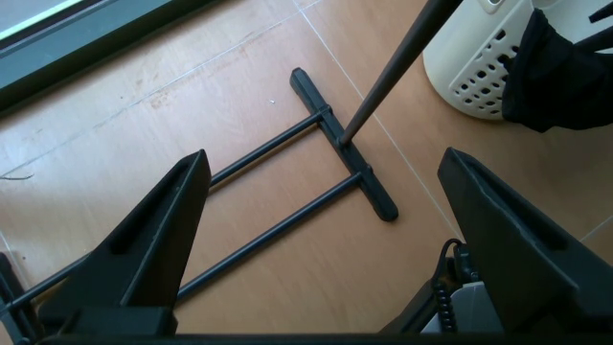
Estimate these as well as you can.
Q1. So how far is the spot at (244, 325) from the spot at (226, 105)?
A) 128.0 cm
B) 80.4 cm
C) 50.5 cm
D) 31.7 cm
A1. C

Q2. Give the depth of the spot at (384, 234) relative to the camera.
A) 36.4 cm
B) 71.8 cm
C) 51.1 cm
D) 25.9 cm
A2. B

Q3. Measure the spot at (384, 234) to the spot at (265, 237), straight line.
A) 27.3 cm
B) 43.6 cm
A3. A

